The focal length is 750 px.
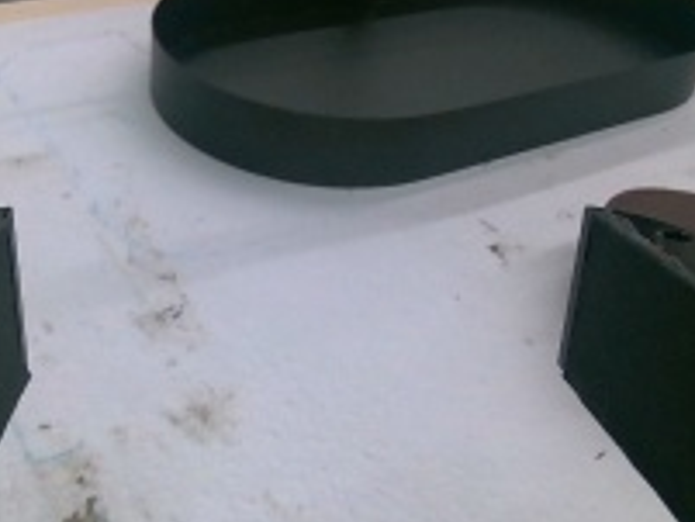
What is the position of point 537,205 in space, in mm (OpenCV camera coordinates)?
(70, -21, 299)

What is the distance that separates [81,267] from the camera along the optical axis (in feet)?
0.755

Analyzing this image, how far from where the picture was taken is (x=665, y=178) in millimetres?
329

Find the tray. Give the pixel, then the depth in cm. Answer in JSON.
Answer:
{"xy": [437, 57], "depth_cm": 39.0}

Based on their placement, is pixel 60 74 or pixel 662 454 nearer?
pixel 662 454

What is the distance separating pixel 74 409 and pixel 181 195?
10.2cm

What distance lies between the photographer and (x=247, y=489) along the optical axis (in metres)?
0.182

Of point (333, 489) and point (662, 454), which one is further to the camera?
point (333, 489)

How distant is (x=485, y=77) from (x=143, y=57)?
16.7 cm

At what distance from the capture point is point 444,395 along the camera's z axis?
216 mm

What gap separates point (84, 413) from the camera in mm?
189

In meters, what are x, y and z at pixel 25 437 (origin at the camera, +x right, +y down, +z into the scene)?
(-0.081, 0.045, 0.180)

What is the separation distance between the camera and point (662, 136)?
1.176 feet

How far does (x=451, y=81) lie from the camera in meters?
0.372

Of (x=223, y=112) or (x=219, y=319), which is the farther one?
(x=223, y=112)

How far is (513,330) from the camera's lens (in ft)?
0.794

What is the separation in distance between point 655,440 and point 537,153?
251 mm

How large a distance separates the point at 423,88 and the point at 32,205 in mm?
192
